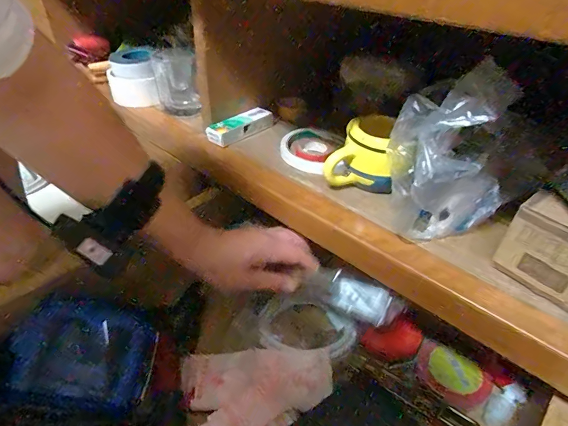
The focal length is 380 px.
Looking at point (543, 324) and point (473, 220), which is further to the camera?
point (473, 220)

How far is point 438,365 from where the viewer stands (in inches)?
15.97

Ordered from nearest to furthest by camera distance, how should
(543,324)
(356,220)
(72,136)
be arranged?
(543,324), (72,136), (356,220)

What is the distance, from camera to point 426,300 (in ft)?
1.036

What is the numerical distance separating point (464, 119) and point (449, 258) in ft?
0.414

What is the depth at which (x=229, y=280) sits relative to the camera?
16.52 inches

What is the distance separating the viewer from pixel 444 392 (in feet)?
1.266

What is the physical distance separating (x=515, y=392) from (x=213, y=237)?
349 mm

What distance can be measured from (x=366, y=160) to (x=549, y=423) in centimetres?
25.5

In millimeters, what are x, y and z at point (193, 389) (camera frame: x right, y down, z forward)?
(-94, 183, 393)

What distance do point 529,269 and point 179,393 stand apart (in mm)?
341

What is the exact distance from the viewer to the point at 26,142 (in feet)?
0.999

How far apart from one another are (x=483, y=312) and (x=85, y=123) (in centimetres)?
35.1

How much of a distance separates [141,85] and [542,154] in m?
0.507

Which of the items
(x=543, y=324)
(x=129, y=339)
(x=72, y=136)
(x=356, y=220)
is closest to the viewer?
(x=543, y=324)

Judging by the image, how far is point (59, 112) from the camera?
30.4 centimetres

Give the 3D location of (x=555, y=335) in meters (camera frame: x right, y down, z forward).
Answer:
(0.190, 0.086, 0.266)

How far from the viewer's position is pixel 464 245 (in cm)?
33.9

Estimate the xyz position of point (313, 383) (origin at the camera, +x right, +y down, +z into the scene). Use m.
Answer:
(0.029, 0.163, 0.362)

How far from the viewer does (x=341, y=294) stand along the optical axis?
15.11 inches

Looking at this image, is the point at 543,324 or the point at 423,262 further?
the point at 423,262

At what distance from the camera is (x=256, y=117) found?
1.667ft

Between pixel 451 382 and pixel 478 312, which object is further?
pixel 451 382
